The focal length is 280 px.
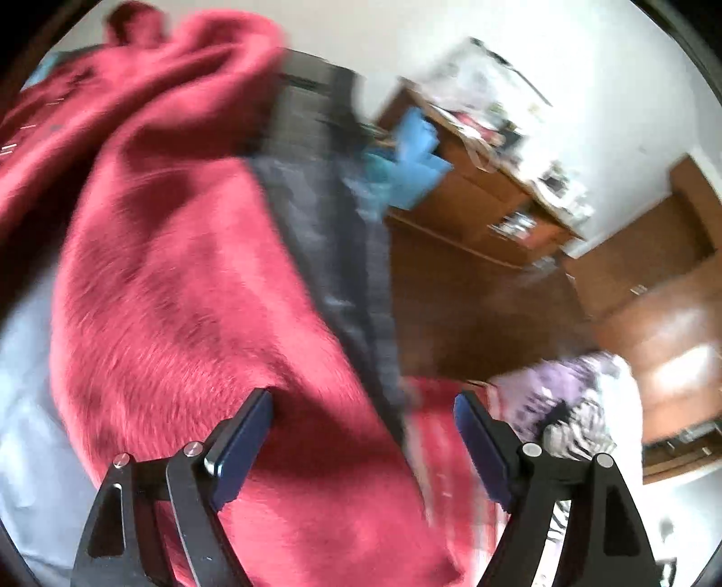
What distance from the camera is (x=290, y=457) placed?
0.385 feet

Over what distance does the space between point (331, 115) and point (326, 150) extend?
75mm

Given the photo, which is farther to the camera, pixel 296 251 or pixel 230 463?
pixel 296 251

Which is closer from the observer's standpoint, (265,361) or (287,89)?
(265,361)

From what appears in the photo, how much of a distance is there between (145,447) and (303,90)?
0.355 metres

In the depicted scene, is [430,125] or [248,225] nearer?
[248,225]

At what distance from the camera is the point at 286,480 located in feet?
0.368

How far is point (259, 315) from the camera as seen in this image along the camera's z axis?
14.1 centimetres

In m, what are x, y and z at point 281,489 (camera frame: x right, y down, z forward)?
(-0.039, 0.082, 0.110)

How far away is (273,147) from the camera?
185 millimetres

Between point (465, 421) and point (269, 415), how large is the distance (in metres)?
0.084

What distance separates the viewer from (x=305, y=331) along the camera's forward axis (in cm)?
14.0

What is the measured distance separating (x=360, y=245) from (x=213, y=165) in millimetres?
128

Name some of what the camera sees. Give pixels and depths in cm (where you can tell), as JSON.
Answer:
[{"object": "sweater", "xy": [172, 280], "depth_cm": 12.8}, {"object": "wooden desk", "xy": [488, 199]}]

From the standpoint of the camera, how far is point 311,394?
13.2 centimetres

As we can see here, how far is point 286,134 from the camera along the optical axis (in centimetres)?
19.8

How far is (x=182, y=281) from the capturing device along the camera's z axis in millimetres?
131

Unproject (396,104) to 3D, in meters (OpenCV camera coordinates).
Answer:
(0.155, -1.014, 1.069)
